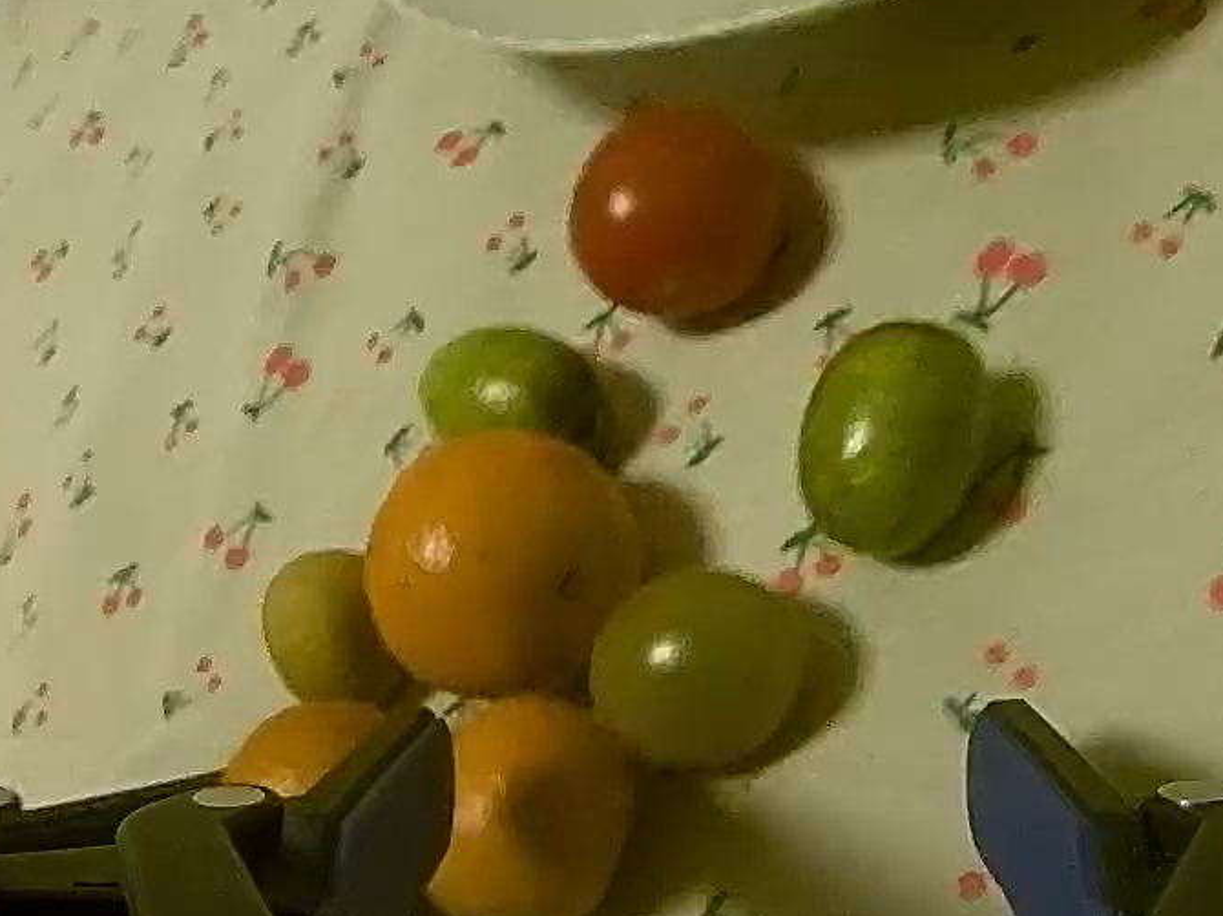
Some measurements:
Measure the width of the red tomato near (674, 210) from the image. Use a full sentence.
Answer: In reality, the red tomato near (674, 210) is 3.6 centimeters wide.
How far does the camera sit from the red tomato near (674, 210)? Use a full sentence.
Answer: Along the camera's viewing axis, the red tomato near (674, 210) is 22.6 centimeters out.
